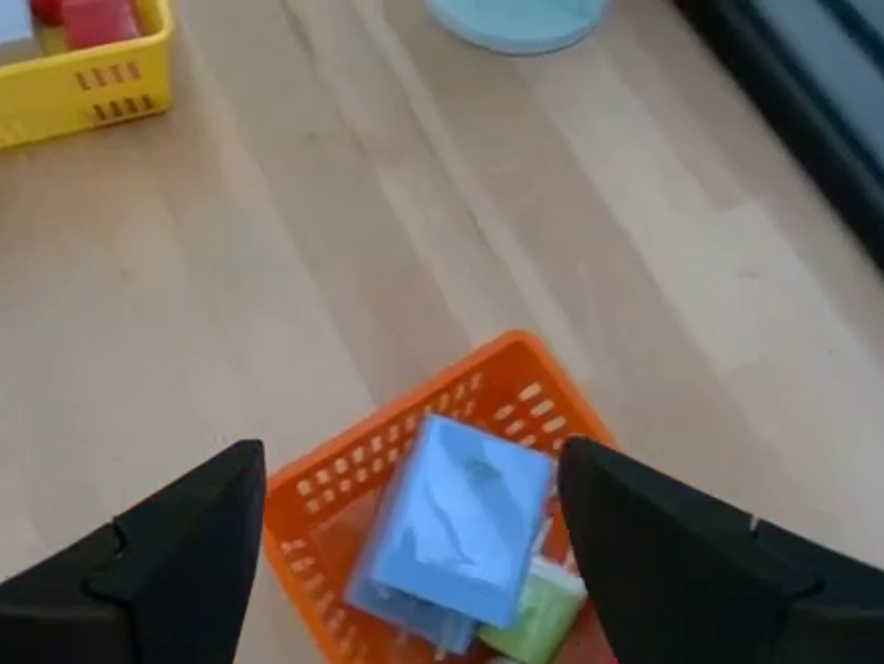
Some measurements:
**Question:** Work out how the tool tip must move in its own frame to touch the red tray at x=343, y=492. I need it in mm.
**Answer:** left 16 millimeters / down 76 millimeters / forward 113 millimeters

